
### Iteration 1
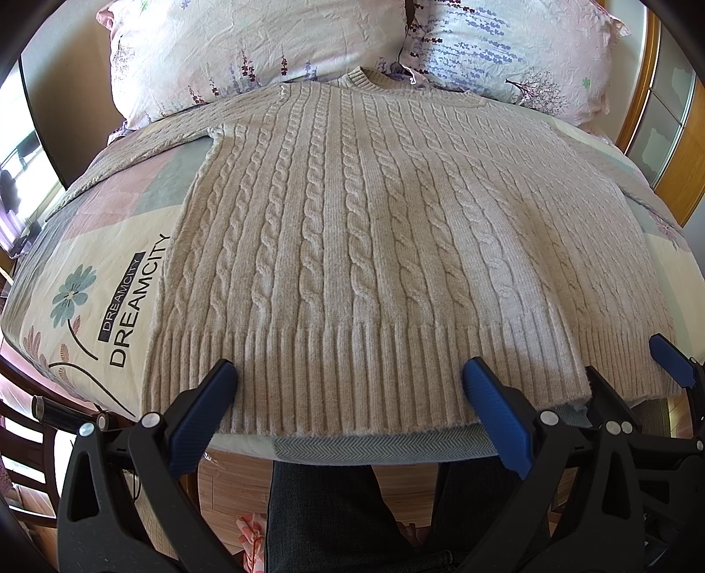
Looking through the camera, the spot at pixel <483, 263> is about 138 millimeters away.
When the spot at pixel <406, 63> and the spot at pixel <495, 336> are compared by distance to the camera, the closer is the spot at pixel <495, 336>.
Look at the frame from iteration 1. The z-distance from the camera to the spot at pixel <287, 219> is 156 millimeters.

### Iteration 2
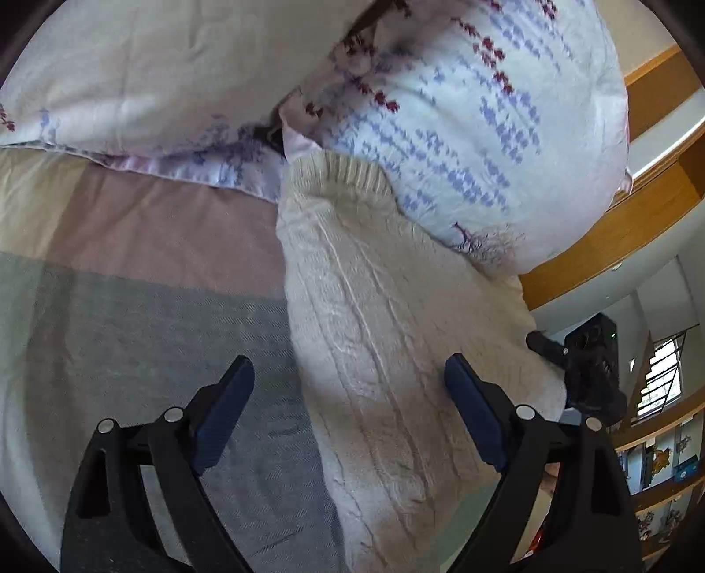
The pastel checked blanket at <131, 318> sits 90 millimeters from the camera.
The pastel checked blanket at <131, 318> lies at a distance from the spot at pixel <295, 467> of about 106 millimeters.
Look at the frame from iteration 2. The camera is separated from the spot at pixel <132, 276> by 96 millimeters.
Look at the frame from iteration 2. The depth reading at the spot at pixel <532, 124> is 142 millimeters.
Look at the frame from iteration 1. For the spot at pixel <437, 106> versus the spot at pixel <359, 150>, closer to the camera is the spot at pixel <359, 150>.
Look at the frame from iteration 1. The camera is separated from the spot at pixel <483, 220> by 155 millimeters.
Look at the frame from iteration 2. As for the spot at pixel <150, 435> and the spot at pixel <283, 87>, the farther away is the spot at pixel <283, 87>.
